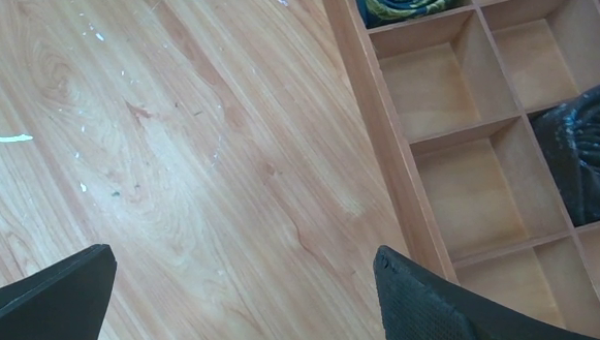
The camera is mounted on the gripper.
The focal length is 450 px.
Depth of the spot at pixel (272,173) from the viewer? 33.7cm
Depth of the spot at pixel (493,220) from the viewer? 34.0cm
Depth of the spot at pixel (312,64) from the viewer? 36.4cm
Depth of the spot at pixel (242,145) from the viewer? 34.0cm
Depth of the spot at pixel (313,294) from the viewer? 31.6cm
Depth of the spot at pixel (76,45) from the viewer? 34.9cm
